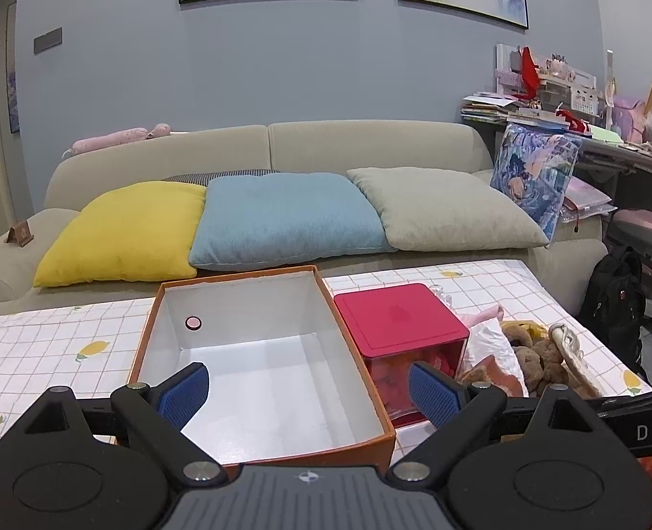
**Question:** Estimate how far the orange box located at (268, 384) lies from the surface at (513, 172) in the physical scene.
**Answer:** 0.975 m

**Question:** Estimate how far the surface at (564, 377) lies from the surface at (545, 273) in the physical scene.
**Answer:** 0.612 m

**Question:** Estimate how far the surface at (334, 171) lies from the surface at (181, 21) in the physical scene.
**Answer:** 0.966 m

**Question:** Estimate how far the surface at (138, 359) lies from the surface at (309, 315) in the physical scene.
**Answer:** 0.262 m

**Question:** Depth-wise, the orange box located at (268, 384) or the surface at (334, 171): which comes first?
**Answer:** The orange box located at (268, 384)

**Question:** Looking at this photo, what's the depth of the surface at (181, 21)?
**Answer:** 1.190 m

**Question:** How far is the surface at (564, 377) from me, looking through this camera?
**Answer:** 0.362 m

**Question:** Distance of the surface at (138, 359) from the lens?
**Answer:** 0.313 m

